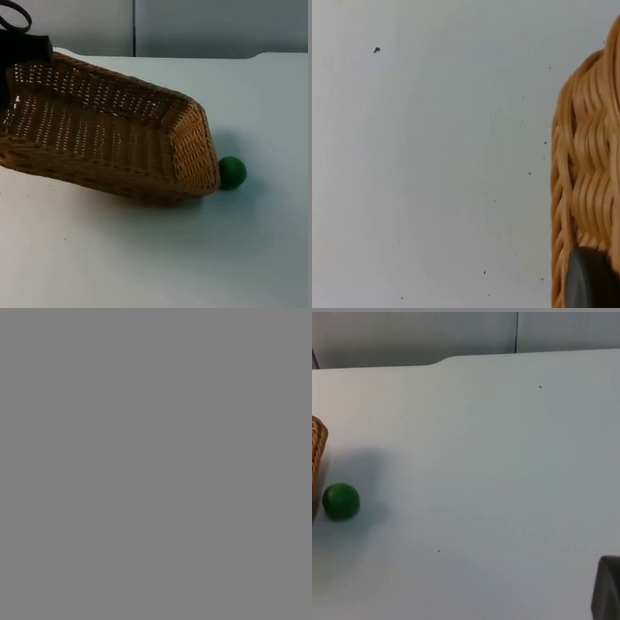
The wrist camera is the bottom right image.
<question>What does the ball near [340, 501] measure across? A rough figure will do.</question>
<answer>My estimate is 4cm.</answer>
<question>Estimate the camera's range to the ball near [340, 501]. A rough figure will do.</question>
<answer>I'd say 48cm.</answer>
